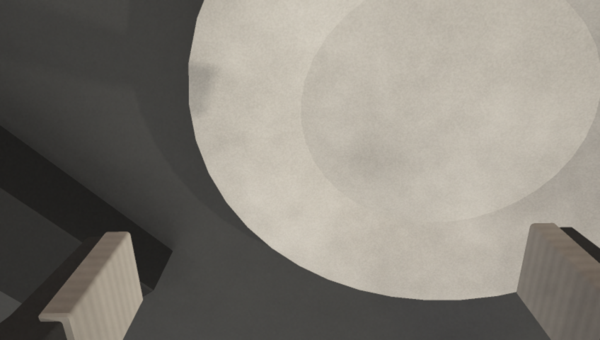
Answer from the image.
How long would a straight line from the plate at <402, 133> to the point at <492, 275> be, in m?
0.086 metres
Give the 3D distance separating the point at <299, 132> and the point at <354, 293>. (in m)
0.113 metres
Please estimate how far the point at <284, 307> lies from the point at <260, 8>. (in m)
0.183 metres
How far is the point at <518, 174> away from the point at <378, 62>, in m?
0.077 metres
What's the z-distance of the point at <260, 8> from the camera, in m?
0.142 metres
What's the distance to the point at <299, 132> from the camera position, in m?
0.179 metres
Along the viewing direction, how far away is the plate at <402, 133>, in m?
0.173 metres
